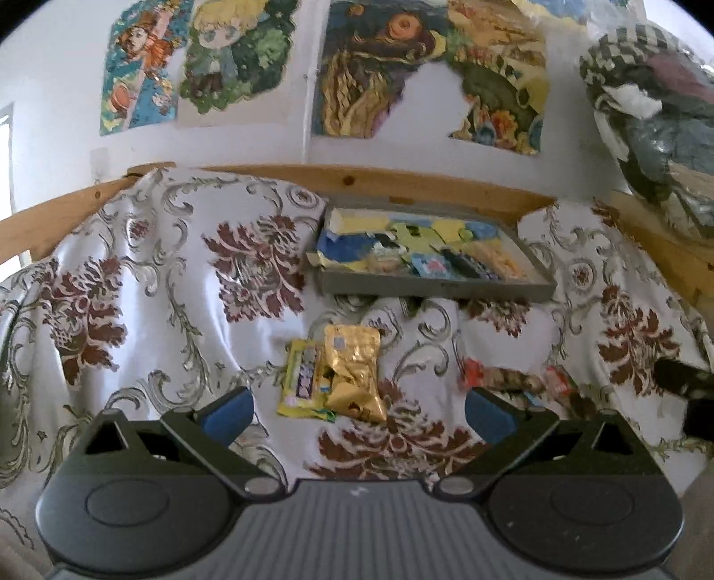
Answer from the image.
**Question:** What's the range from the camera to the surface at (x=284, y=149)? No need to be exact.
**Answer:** Depth: 629 millimetres.

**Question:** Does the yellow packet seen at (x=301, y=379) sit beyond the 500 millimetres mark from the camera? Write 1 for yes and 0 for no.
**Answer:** 0

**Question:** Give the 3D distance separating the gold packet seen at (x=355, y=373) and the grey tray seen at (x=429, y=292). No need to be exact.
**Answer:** roughly 165 millimetres

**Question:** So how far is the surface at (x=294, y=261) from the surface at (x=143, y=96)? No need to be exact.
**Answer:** Looks like 610 millimetres.

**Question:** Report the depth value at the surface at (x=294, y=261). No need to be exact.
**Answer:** 448 millimetres or so.

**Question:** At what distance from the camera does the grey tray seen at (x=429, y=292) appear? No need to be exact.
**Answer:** It's roughly 437 millimetres from the lens.

